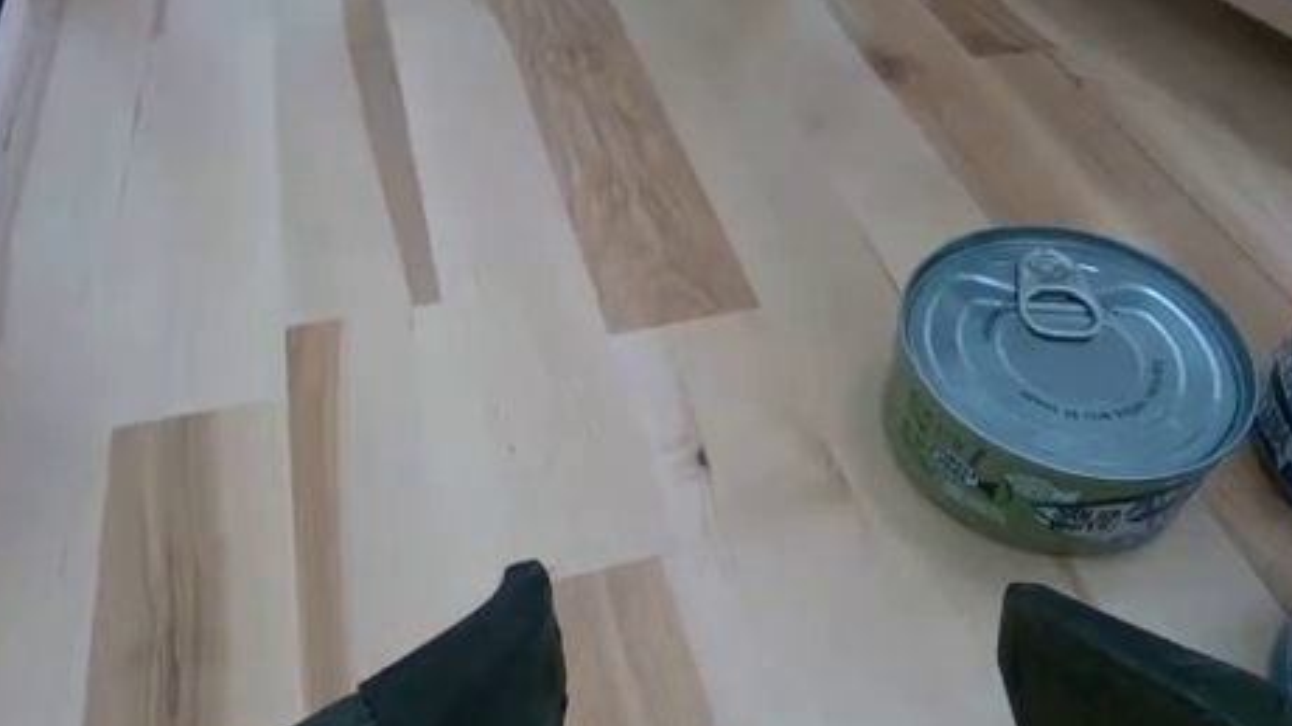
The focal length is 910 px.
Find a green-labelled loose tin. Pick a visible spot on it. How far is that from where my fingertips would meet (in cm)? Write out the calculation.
Where the fingertips would meet: at (797, 614), depth ≈ 10.9 cm
Green-labelled loose tin: at (1071, 385), depth ≈ 21.4 cm
Forward = object depth − fingertip depth = 21.4 − 10.9 = 10.5 cm
Right of the fingertips ≈ 7.5 cm
Down from the fingertips ≈ -3.6 cm
Distance = √(forward² + right² + down²) = √(10.5² + 7.5² + (-3.6)²) = 13.4 cm
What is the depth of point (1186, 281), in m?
0.234
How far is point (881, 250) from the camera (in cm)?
28.7
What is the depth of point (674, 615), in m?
0.206
